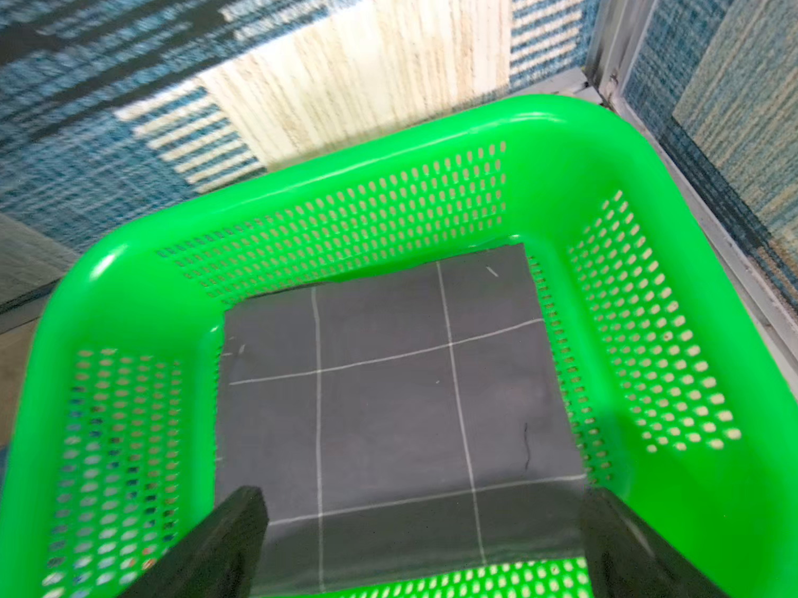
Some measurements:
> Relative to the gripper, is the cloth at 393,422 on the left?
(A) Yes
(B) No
A
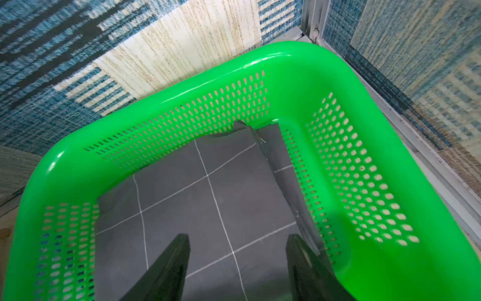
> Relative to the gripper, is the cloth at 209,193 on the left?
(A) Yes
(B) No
A
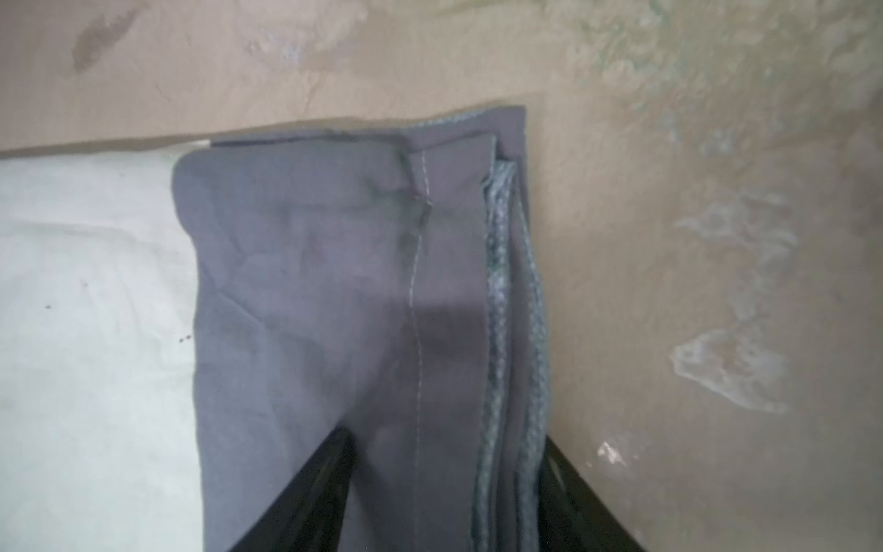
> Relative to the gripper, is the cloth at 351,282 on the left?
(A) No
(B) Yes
B
